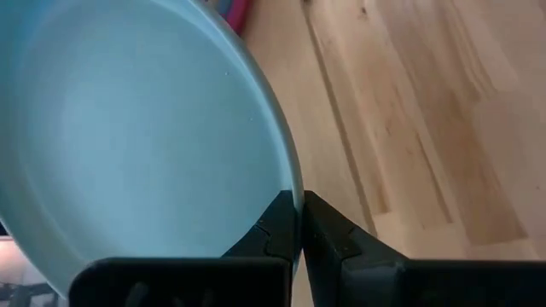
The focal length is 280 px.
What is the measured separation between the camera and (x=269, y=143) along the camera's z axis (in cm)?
10.3

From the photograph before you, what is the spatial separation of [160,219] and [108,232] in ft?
0.130

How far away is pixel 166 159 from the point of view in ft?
0.425

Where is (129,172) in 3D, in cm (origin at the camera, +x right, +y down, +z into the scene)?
(-7.4, 0.9, 14.0)

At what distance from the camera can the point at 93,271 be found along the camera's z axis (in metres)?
0.034

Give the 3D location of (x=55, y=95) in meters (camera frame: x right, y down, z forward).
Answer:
(-0.114, -0.032, 0.142)

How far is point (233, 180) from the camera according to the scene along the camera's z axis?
4.58 inches

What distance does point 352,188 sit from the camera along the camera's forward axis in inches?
5.99

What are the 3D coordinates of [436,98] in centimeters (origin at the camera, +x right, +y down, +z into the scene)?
(15.9, -5.7, 27.1)

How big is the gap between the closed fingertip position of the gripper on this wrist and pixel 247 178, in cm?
2.3

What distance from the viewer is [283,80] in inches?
7.89

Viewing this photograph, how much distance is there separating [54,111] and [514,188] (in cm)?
32.4

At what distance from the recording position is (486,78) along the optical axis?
0.814ft

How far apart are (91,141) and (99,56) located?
4.5cm

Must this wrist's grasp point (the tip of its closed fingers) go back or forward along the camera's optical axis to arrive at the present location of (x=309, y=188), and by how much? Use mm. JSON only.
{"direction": "forward", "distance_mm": 59}

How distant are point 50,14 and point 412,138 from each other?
289 mm

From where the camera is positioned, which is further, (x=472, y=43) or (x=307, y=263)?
(x=472, y=43)

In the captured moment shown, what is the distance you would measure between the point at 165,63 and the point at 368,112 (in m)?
0.249

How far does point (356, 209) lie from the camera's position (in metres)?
0.148

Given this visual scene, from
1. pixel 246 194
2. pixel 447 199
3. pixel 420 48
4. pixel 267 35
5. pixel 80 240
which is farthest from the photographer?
pixel 420 48

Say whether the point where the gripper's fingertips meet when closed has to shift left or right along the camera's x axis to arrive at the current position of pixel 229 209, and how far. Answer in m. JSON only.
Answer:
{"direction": "left", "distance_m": 0.030}

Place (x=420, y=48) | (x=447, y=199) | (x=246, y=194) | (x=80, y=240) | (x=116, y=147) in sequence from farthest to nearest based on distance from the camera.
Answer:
1. (x=420, y=48)
2. (x=447, y=199)
3. (x=80, y=240)
4. (x=116, y=147)
5. (x=246, y=194)

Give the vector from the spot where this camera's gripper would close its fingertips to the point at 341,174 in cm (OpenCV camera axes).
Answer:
(2.8, -0.9, 4.8)

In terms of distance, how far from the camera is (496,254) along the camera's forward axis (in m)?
0.219

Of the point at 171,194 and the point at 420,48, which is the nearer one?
the point at 171,194

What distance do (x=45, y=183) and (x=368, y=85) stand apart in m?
0.305

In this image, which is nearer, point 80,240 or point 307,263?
point 307,263
